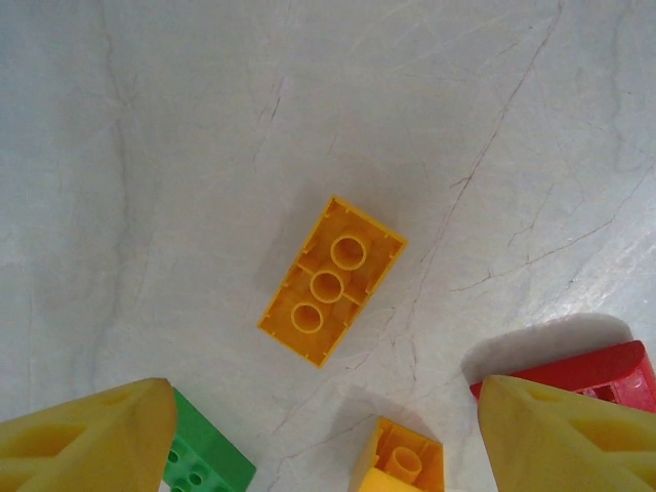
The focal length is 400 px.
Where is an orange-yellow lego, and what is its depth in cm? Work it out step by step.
Position in the image: (350, 251)
Edges: (295, 259), (363, 304)
Size in pixels = sqrt((363 - 295)^2 + (304 - 259)^2) = 82 px
Real size ≈ 3.1 cm
Distance = focal length * real size / size in pixels = 400 * 3.1 / 82 = 15.1 cm
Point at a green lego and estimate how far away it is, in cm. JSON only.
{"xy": [203, 463], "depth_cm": 20.0}
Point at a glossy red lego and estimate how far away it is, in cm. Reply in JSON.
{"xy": [616, 374], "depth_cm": 13.6}
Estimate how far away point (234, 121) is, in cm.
16.8
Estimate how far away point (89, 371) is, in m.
0.229
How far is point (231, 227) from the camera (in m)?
0.181
